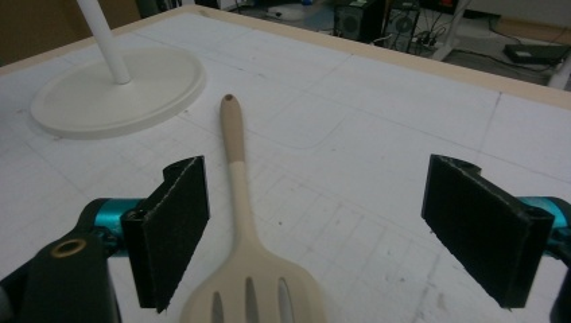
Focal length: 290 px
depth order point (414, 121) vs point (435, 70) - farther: point (435, 70)
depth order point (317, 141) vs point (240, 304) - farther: point (317, 141)
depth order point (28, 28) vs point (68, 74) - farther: point (28, 28)
